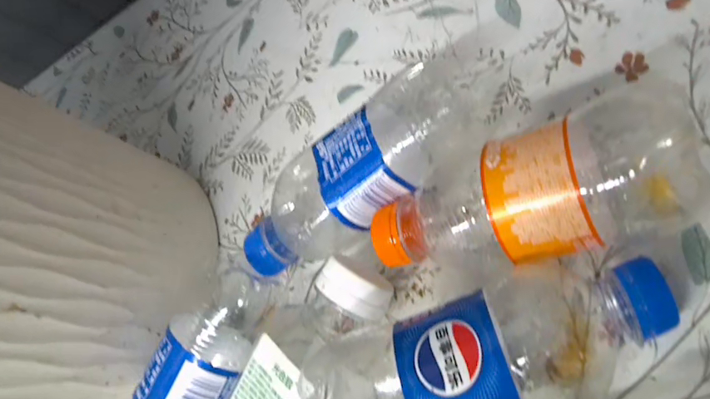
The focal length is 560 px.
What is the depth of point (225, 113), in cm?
45.4
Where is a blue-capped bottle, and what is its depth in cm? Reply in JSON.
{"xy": [476, 376], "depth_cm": 21.4}
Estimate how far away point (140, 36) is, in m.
0.567
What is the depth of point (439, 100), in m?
0.285
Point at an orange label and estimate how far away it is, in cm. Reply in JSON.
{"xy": [538, 209], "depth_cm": 23.2}
